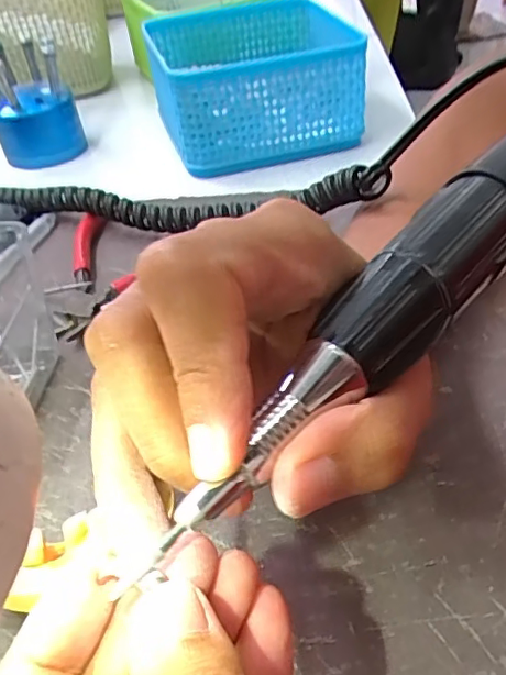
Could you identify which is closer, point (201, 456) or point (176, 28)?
point (201, 456)

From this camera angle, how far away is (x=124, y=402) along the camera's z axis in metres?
0.140

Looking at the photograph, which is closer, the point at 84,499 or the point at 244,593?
the point at 244,593

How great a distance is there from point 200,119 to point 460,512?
30.1cm

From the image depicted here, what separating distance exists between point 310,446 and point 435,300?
2.03 inches

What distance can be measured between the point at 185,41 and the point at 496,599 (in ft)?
1.479

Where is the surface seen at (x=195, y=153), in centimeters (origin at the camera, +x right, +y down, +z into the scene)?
(-3.6, -11.5, 41.9)

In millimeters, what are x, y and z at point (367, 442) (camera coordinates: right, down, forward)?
(26, 24, 135)

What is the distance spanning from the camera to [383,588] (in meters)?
0.183

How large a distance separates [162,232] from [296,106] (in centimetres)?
12.8

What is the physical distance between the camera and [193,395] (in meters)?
0.129

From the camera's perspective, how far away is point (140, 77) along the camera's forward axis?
1.991 ft

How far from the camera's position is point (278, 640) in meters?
0.129

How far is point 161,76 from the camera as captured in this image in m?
0.422

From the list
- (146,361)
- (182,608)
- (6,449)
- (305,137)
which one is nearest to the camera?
(6,449)

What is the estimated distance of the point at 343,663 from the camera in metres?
0.166

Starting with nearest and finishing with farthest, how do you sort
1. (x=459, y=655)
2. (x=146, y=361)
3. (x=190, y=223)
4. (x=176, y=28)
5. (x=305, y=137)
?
(x=146, y=361)
(x=459, y=655)
(x=190, y=223)
(x=305, y=137)
(x=176, y=28)

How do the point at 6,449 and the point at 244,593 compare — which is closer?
the point at 6,449

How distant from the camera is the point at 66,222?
395 millimetres

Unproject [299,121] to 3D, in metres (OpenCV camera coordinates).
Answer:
(0.031, -0.137, 0.423)

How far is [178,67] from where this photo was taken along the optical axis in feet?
1.633

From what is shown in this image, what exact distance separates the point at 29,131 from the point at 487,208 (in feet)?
1.249

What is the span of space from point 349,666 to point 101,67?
0.544 meters
